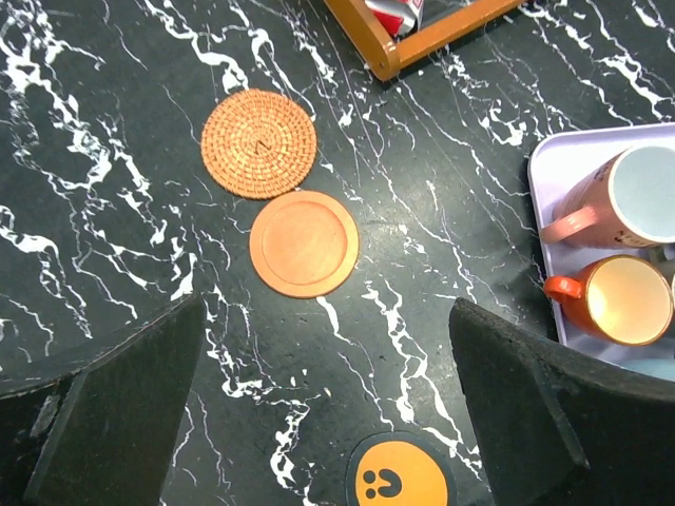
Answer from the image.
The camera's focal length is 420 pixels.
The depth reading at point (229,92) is 14.4 inches.
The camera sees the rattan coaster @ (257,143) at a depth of 13.9 inches.
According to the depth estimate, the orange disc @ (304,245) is 13.5 inches from the camera.
